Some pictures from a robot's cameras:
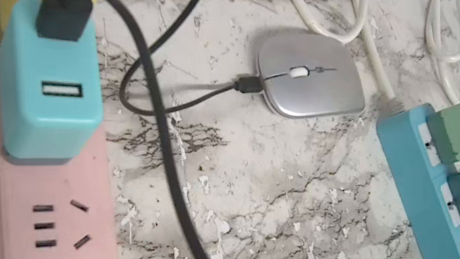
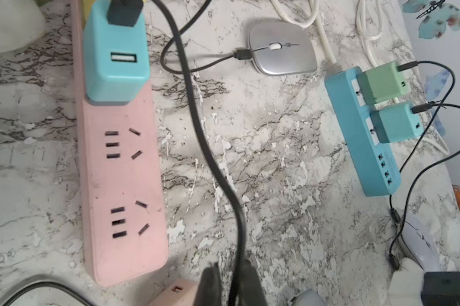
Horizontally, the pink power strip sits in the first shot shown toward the left.
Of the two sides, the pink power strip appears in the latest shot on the left.
